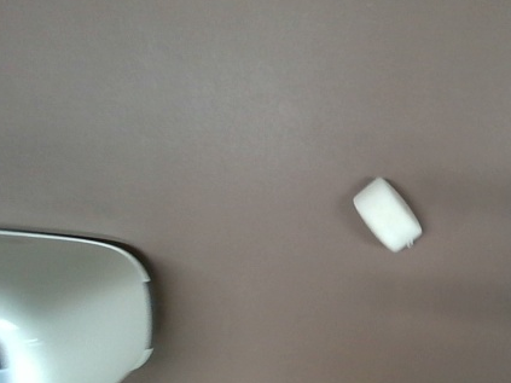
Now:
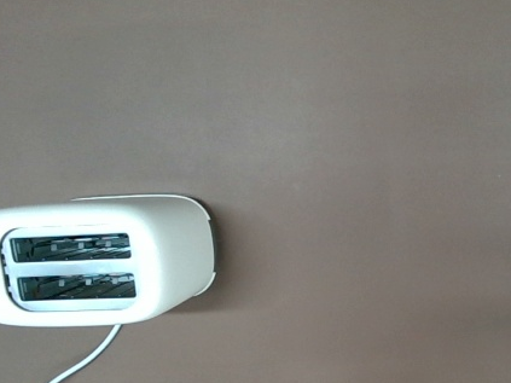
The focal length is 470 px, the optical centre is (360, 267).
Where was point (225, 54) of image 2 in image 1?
[188, 52]
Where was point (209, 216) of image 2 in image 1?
[146, 275]
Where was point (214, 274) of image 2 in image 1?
[149, 351]
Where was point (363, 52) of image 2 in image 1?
[386, 77]
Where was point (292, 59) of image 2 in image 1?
[285, 73]
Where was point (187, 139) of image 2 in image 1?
[125, 164]
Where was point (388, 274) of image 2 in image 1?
[379, 376]
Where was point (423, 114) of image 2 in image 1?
[458, 176]
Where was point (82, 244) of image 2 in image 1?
out of view
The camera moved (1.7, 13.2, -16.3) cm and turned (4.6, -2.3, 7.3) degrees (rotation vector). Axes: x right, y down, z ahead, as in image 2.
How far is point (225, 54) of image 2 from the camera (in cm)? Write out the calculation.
In image 1: (188, 52)
Lens distortion: small
Corrected for the turn = (188, 52) rotated by (-4.6, 2.3, -7.3) degrees = (192, 120)
Shift in y = 120 - 54 = 66 px
Pixels from centre = 120 - 267 = -147 px
Depth = (focal length * move down - pixels from centre * move ahead) / shift = (470 * 13.2 - (-147) * (-16.3)) / 66 = (6204 - 2396.1) / 66 = 3807.9 / 66 = 57.7 cm
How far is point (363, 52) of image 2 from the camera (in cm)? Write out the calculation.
In image 1: (386, 77)
Lens distortion: small
Corrected for the turn = (386, 77) rotated by (-4.6, 2.3, -7.3) degrees = (383, 116)
Shift in y = 116 - 52 = 64 px
Pixels from centre = 116 - 267 = -151 px
Depth = (focal length * move down - pixels from centre * move ahead) / shift = (470 * 13.2 - (-151) * (-16.3)) / 64 = (6204 - 2461.3) / 64 = 3742.7 / 64 = 58.5 cm
